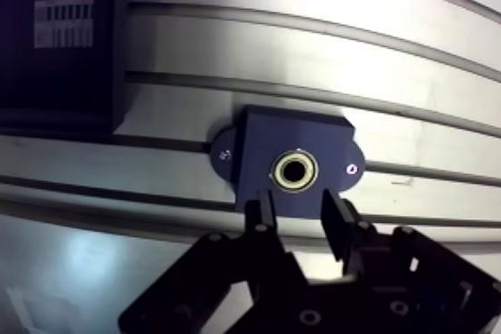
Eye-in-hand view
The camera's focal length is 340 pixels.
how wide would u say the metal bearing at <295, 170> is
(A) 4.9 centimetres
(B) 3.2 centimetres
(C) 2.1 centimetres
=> B
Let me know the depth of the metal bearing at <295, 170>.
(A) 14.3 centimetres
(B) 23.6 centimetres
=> B
